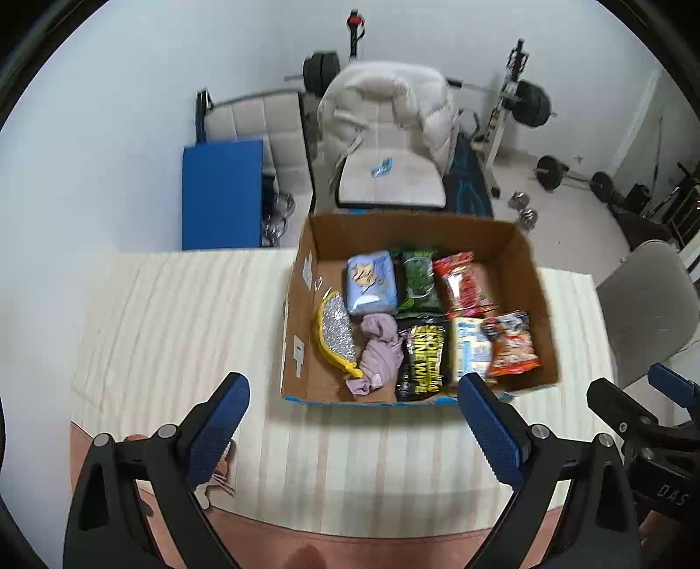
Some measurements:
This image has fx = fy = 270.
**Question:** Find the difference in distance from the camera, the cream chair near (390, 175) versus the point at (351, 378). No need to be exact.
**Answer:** approximately 26 inches

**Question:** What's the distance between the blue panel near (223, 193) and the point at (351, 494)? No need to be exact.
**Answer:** approximately 34 inches

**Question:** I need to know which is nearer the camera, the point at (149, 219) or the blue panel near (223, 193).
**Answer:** the point at (149, 219)

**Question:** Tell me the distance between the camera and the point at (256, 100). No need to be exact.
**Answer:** approximately 26 inches

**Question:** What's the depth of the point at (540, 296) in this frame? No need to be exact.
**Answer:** approximately 12 inches

